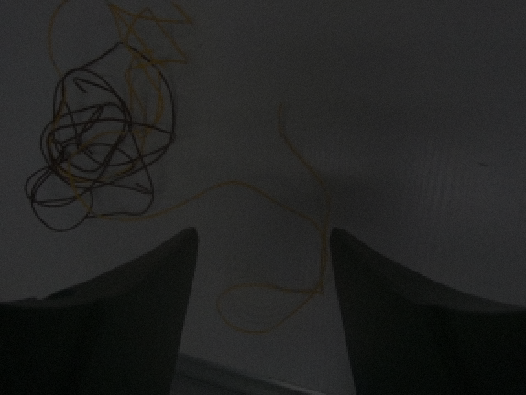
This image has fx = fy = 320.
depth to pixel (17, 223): 33 centimeters
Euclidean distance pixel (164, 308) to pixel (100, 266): 23 centimeters
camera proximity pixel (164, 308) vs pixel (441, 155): Pixel (164, 308)
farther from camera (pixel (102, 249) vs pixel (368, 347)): Pixel (102, 249)
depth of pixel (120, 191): 28 centimeters
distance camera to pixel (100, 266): 30 centimeters
